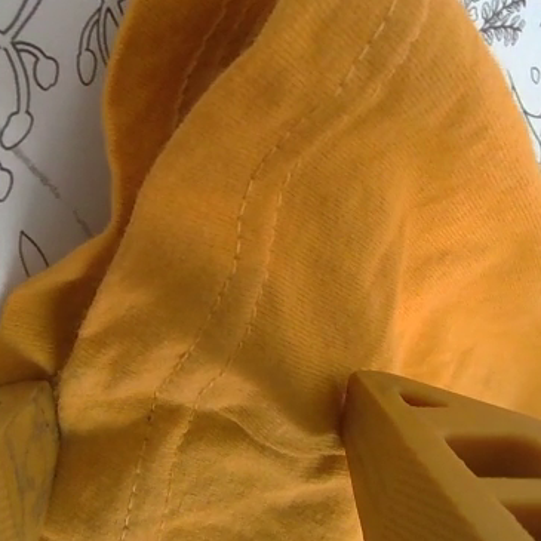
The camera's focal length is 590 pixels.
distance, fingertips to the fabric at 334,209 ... 4 centimetres.
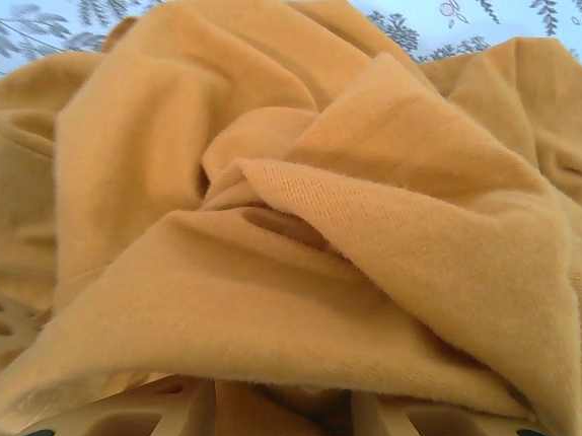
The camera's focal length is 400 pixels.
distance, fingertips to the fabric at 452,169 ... 6 centimetres.
